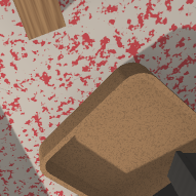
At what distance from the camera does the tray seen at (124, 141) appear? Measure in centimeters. That's 33.6 centimeters.
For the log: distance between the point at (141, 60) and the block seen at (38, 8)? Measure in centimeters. ~13.2 centimeters
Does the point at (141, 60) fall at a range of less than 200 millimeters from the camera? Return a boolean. False
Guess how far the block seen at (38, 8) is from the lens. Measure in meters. 0.198 meters, roughly.
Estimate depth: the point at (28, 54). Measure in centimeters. The camera is 25.8 centimeters from the point at (28, 54).
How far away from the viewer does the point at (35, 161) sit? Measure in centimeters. 32.6 centimeters, roughly.
